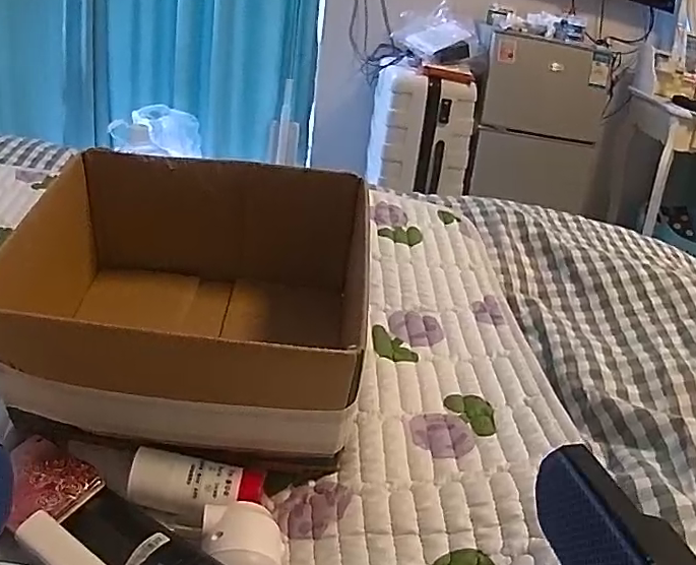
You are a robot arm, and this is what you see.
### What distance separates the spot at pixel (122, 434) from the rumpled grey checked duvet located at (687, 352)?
roughly 0.420 m

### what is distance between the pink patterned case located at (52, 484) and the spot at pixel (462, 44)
Just about 1.721 m.

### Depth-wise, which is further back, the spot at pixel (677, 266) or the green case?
I can't tell, because I don't see any green case.

